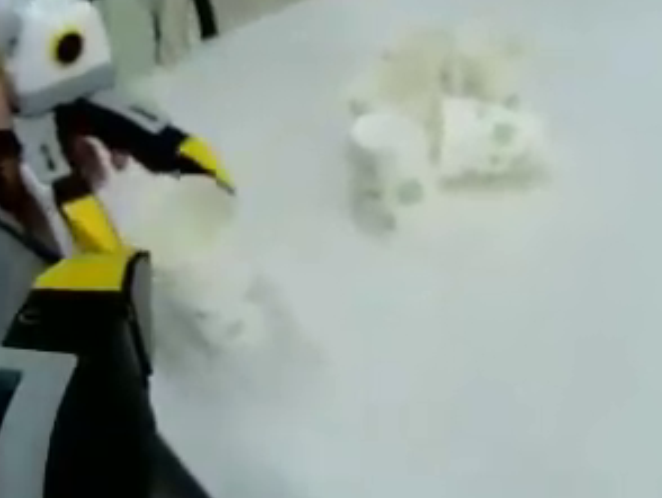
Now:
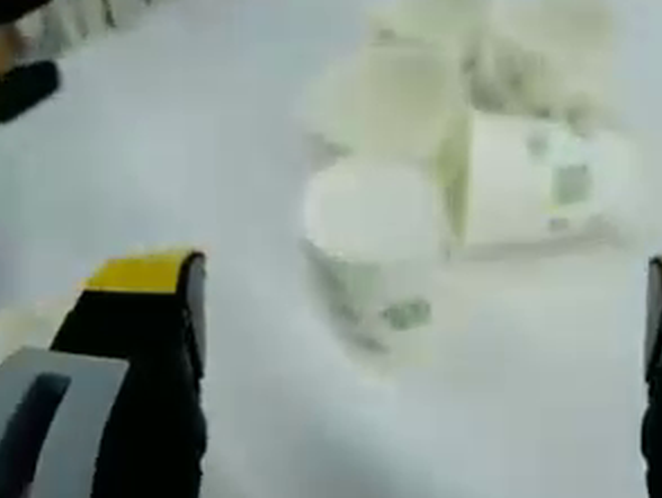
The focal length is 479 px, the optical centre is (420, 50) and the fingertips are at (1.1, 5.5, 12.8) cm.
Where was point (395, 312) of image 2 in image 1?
[403, 189]
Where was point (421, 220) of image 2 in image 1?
[417, 137]
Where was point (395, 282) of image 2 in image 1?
[403, 168]
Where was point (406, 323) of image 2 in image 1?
[409, 200]
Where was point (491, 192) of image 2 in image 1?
[456, 137]
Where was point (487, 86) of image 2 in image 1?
[455, 87]
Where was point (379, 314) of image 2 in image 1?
[394, 190]
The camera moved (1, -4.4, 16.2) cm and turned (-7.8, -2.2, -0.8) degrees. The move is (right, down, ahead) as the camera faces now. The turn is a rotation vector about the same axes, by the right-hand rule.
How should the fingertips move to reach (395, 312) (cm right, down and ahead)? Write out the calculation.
In image 1: (403, 189)
Lens distortion: too large to triangulate
Estimated depth ≈ 15.7 cm
Right of the camera ≈ -0.9 cm
Down from the camera ≈ 9.6 cm
From the fingertips = (right, down, depth) − fingertips = (-0.9, 9.6, 15.7) − (1.1, 5.5, 12.8) = (-2.0, 4.1, 2.9) cm
If I closed now, would that point be between the fingertips? no
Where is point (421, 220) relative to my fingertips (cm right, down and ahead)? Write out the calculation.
In image 1: (417, 137)
Lens distortion: small
Without the rotation = (417, 137) rotated by (7.8, 2.2, 0.8) degrees = (435, 71)
Shift in y = 71 − 220 = -149 px
Pixels from centre = 71 − 50 = 21 px
Depth = (focal length × move down − pixels from centre × move ahead) ÷ shift = (479 × (-4.4) − 21 × 16.2) ÷ (-149) = (-2107.6 − 340.2) ÷ (-149) = -2447.8 ÷ (-149) = 16.4 cm
Right of the camera ≈ 0.0 cm
Down from the camera ≈ 6.1 cm
From the fingertips = (right, down, depth) − fingertips = (0.0, 6.1, 16.4) − (1.1, 5.5, 12.8) = (-1.1, 0.6, 3.6) cm
If I closed now, would that point be between the fingertips? no
